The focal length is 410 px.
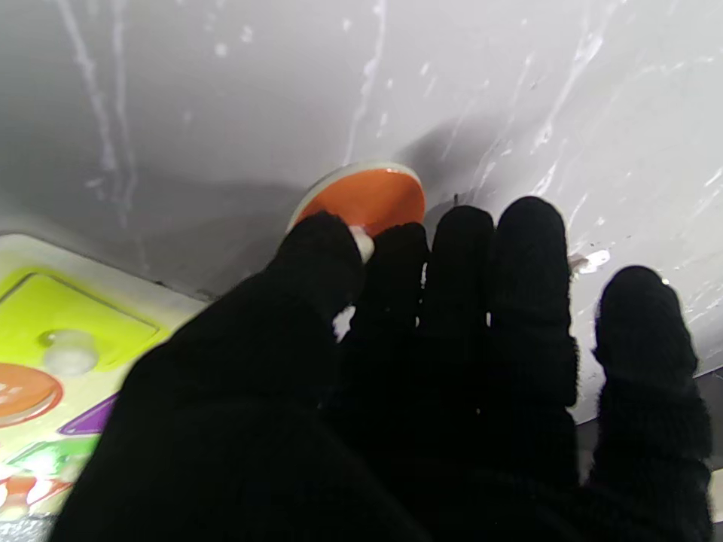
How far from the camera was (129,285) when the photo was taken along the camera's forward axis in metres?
0.127

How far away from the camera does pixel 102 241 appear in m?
0.114

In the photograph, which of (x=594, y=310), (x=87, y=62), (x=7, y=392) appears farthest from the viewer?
(x=594, y=310)

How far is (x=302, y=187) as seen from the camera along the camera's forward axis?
4.38 inches

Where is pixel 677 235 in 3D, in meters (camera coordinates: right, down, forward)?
(0.140, -0.015, 0.170)

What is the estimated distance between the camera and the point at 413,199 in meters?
0.117

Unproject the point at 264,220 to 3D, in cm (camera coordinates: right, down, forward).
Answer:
(-2.7, -1.5, 11.9)

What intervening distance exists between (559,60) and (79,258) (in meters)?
0.133

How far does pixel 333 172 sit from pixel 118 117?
0.157 ft

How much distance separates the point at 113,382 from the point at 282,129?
12.6cm

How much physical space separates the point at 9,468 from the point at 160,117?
0.696 ft

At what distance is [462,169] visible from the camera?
11.7 centimetres

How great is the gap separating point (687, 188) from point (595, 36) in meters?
0.090

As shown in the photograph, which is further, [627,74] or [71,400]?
[71,400]

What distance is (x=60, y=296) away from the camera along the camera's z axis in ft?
0.398

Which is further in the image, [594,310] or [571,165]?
[594,310]

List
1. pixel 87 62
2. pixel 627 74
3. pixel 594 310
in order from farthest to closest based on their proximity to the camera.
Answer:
pixel 594 310
pixel 627 74
pixel 87 62

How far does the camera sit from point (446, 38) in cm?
8.6

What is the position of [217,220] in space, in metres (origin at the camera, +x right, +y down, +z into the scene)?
(-0.039, -0.014, 0.116)

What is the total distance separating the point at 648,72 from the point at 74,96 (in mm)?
135

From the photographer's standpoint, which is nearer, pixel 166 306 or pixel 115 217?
pixel 115 217

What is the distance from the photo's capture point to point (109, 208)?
10.6cm

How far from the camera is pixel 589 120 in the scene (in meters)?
0.110
